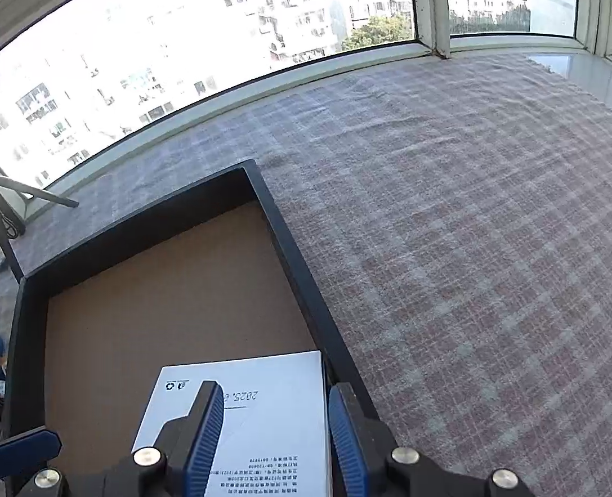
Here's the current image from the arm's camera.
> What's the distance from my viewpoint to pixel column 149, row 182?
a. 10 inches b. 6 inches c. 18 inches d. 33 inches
c.
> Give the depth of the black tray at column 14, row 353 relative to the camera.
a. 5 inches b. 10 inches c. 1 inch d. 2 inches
b.
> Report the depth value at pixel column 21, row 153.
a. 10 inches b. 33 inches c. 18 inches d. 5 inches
c.
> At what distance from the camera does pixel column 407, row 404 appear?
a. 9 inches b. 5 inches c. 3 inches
a.
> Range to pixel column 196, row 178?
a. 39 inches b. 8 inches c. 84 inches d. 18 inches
d.
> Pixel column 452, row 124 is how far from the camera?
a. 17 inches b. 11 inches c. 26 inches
a.
